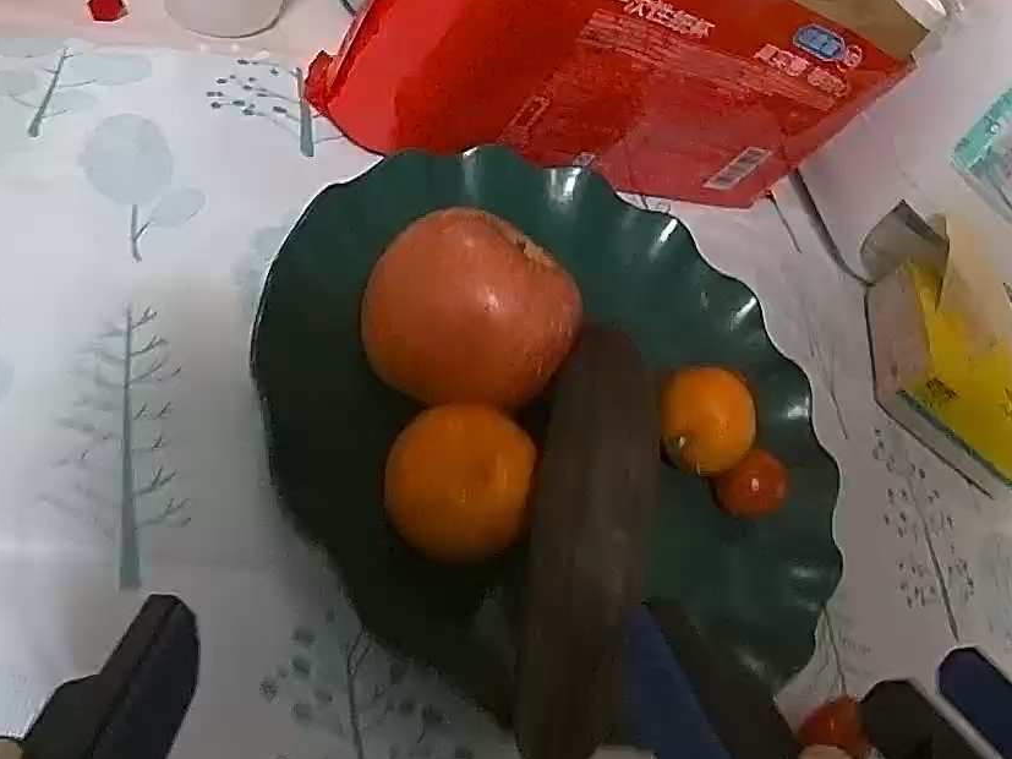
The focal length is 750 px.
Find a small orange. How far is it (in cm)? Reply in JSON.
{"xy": [464, 463], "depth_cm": 20.5}
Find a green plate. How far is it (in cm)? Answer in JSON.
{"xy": [756, 584], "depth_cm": 26.3}
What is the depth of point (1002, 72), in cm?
28.5
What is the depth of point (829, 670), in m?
0.268
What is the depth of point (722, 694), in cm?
8.6
